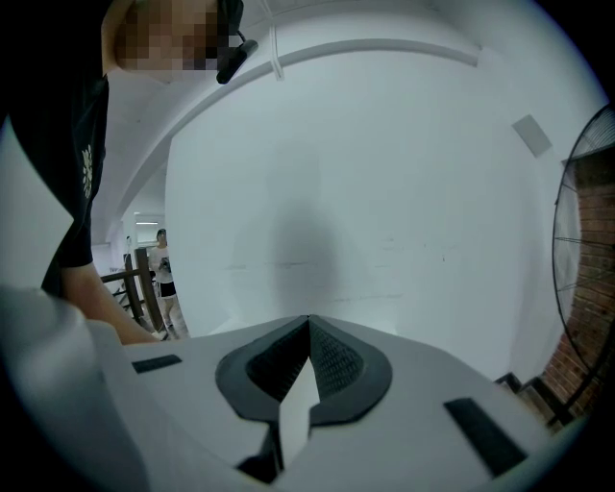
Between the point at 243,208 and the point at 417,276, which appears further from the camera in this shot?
the point at 243,208

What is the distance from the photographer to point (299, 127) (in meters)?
0.509

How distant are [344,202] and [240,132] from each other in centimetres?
63.7

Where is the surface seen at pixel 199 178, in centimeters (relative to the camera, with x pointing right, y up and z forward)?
(-63.8, 37.4, 68.1)

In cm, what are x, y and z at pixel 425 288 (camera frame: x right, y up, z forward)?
(41.1, -16.4, 42.2)

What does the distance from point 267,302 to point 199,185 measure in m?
0.743

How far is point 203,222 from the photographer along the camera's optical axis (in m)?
0.684

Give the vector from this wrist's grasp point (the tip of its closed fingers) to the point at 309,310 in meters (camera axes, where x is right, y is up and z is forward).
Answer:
(0.008, -0.217, 0.436)

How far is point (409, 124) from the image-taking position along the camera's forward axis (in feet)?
1.292

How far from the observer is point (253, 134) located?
1.863ft

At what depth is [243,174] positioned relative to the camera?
1.942 feet

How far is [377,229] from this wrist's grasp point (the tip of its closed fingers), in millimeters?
437

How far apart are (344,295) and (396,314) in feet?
0.687

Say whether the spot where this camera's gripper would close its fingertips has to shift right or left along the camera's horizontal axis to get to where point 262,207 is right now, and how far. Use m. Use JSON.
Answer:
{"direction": "left", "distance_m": 0.186}

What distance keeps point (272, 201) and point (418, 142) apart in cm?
60.9

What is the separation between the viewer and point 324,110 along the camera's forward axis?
1.561ft

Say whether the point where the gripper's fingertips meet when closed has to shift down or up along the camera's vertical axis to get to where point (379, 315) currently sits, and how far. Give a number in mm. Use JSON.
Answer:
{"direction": "down", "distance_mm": 215}

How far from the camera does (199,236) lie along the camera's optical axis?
70.1cm

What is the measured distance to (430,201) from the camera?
40.4 cm

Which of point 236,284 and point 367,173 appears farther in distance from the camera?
point 236,284

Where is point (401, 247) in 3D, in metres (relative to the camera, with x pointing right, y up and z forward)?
(0.310, -0.016, 0.442)

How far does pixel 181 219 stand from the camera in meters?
0.751

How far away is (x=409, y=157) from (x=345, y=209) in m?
0.311

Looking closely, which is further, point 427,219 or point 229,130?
point 229,130

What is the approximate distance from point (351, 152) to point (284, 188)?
0.933ft
